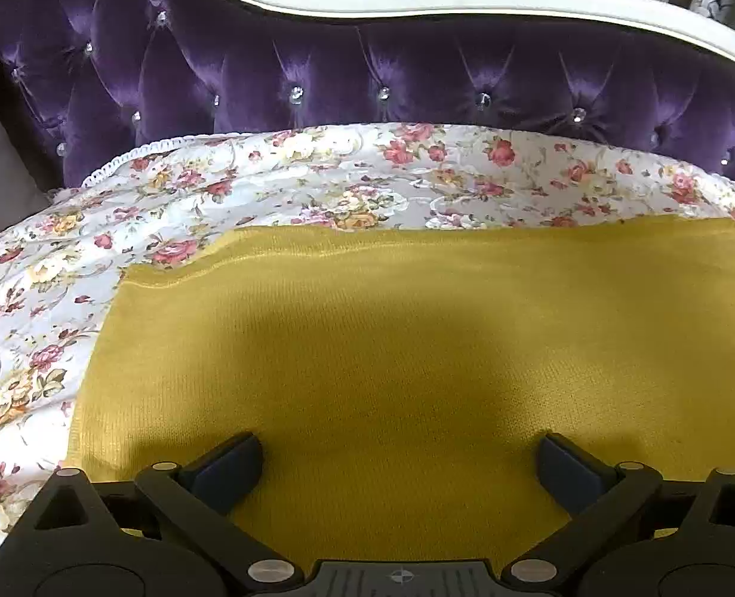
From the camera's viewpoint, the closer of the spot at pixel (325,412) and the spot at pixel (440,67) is the spot at pixel (325,412).
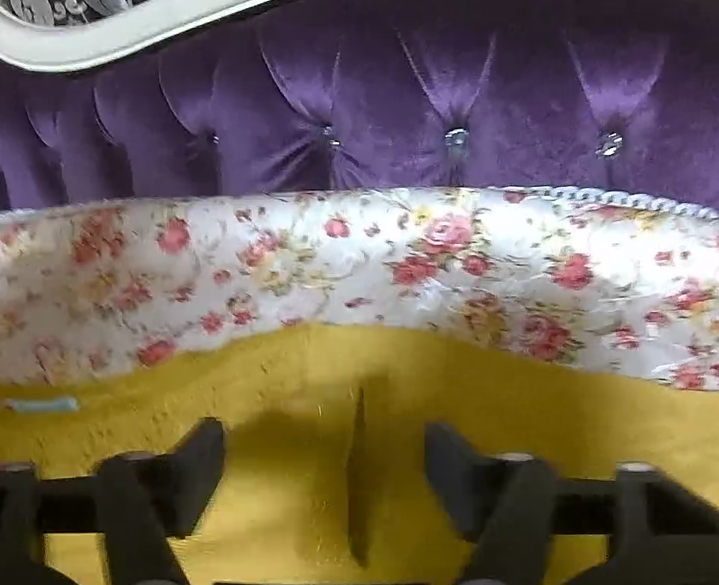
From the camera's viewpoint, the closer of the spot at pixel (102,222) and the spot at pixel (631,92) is the spot at pixel (631,92).
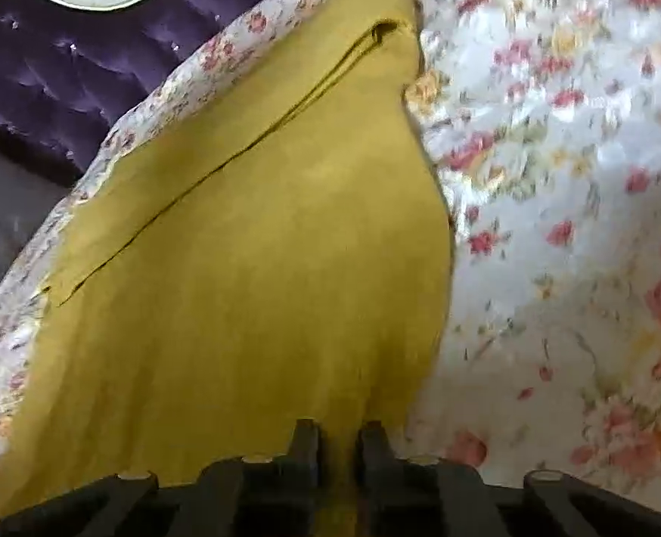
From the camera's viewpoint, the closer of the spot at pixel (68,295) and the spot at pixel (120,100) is the spot at pixel (68,295).
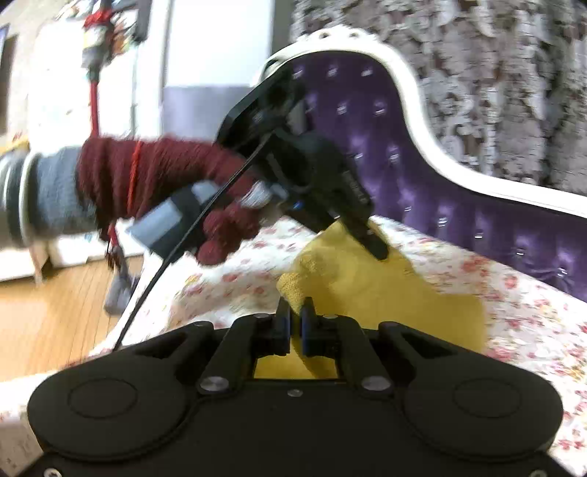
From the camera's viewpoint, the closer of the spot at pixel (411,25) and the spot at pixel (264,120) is the spot at pixel (264,120).
